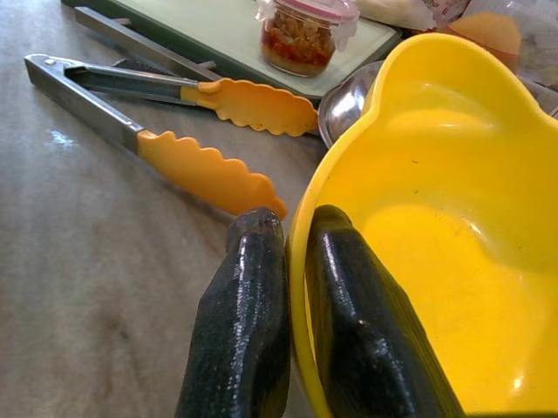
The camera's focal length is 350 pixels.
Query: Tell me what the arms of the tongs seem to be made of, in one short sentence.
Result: The arms of the tongs seem to be made of metal.
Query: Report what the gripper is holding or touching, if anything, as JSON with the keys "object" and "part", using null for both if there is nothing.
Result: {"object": "yellow bowl", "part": "rim"}
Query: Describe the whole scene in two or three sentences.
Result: A bright yellow bowl sits on a grey-brown surface, with two dark gripper fingers at its rim. To its left lies a pair of tongs with orange scalloped tips. Behind them are a pale green board or tray, a small jar of reddish-brown food with a pink lid, a shiny metal bowl and some clear plastic packaging.
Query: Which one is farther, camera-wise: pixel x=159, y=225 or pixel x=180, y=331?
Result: Pixel x=159, y=225
